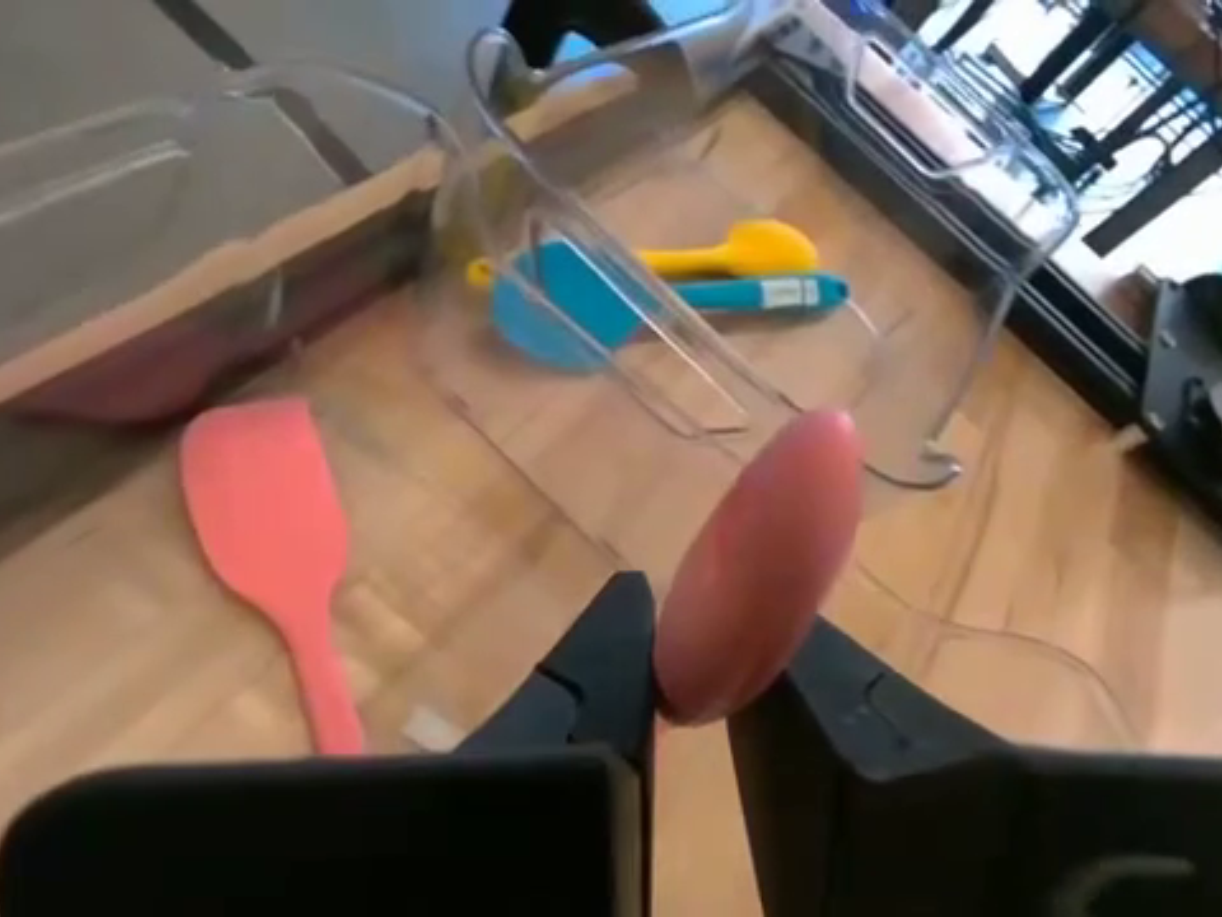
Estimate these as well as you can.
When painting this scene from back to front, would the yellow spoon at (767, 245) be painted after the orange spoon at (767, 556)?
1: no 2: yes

1

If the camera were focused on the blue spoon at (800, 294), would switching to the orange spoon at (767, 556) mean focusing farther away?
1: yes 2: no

2

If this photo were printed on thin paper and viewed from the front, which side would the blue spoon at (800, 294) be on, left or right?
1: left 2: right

2

